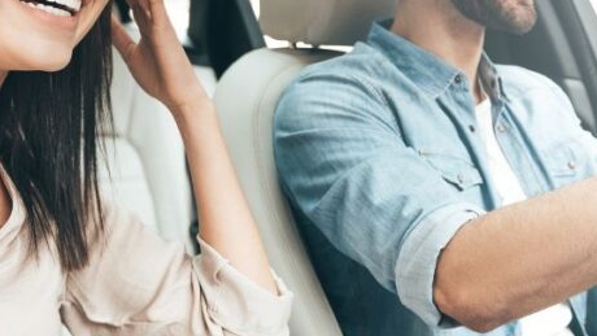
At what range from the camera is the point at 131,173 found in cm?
221

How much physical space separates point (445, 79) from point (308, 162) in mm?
222

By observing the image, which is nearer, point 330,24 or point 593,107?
point 330,24

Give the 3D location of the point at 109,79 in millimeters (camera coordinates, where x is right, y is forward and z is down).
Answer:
(-215, 1165, -102)

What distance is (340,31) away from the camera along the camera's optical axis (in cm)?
141

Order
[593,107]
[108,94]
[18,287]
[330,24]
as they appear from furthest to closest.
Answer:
[593,107] > [330,24] > [108,94] > [18,287]

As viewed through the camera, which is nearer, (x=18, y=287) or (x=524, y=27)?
(x=18, y=287)

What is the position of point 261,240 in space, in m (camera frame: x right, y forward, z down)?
(-0.04, 1.22, 0.09)

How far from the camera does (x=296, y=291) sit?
4.09 ft

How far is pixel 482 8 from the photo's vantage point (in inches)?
51.6

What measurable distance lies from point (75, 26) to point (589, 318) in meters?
0.81

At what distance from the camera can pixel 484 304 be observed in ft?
3.21

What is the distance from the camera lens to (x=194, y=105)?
1181mm

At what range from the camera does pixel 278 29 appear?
1.45 meters

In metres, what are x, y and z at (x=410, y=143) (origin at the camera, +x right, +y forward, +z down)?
(0.14, 1.21, -0.03)

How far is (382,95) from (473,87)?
0.18m

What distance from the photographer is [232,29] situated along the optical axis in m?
2.41

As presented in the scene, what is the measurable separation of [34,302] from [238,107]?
44 centimetres

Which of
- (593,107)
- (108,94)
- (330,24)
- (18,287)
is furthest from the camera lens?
(593,107)

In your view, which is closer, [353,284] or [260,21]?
[353,284]

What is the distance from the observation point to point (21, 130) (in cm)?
108

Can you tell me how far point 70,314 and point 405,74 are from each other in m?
0.50

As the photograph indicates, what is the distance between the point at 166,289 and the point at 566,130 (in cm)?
64
